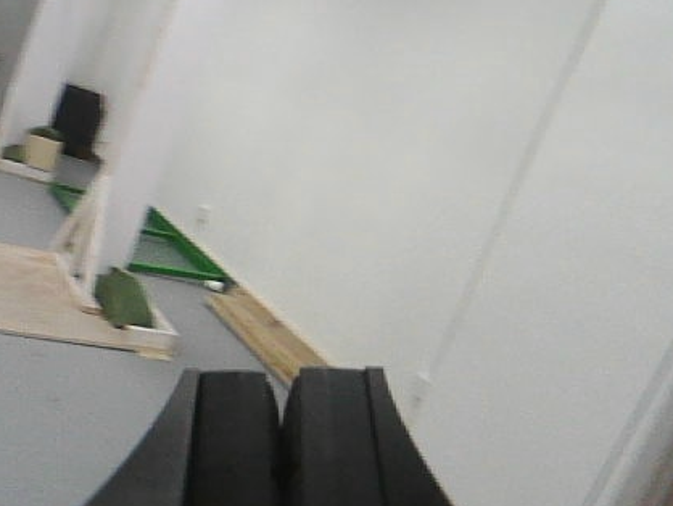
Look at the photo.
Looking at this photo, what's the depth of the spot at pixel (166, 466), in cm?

10

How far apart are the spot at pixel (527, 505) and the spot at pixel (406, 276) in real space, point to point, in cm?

155

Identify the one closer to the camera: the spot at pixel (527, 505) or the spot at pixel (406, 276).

spot at pixel (527, 505)

